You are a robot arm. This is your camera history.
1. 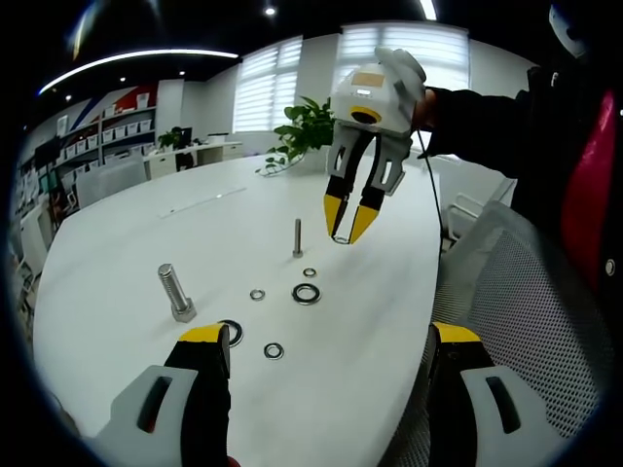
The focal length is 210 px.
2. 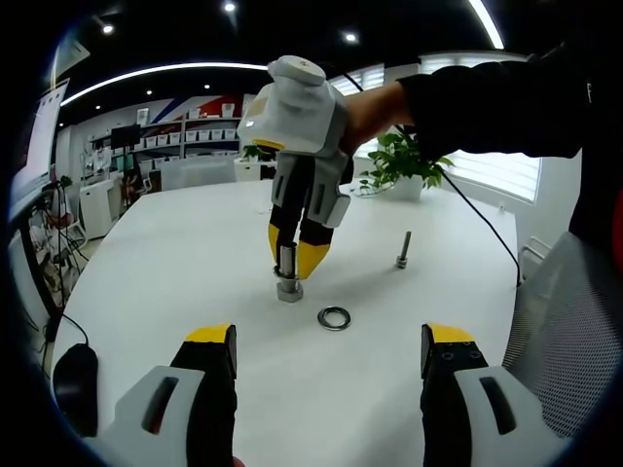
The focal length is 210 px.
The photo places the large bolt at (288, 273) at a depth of 22.0 cm.
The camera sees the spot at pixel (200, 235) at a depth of 37.0 cm.
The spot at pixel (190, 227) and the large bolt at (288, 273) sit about 33.7 cm from each other.
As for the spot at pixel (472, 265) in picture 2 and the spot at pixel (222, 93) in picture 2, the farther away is the spot at pixel (222, 93) in picture 2.
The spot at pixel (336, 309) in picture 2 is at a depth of 22.2 cm.
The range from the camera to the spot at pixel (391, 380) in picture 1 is 15.4 cm.
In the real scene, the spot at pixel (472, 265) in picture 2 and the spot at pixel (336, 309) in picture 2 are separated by 32.4 cm, point to point.
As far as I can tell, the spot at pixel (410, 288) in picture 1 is 27.5 cm from the camera.
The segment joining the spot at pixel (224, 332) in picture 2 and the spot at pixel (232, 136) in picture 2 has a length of 558.8 cm.
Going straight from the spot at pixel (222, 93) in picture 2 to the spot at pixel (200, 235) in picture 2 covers 557.2 cm.
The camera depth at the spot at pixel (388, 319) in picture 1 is 22.4 cm.
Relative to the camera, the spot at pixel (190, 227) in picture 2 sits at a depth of 40.8 cm.
